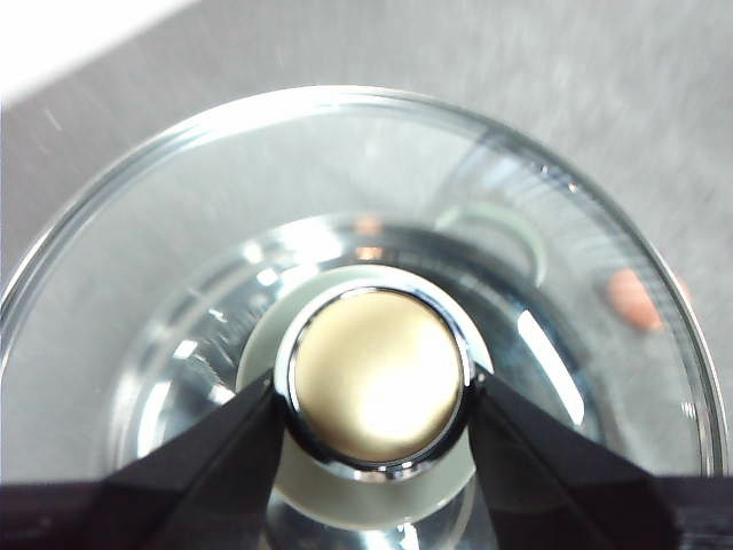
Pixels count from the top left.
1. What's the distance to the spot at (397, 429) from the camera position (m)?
About 0.103 m from the camera.
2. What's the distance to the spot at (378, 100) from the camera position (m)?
About 0.199 m from the camera.
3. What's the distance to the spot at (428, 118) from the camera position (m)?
About 0.205 m from the camera.
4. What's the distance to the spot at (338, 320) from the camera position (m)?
About 0.111 m from the camera.
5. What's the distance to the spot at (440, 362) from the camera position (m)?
About 0.109 m from the camera.
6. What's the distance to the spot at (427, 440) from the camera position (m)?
About 0.103 m from the camera.
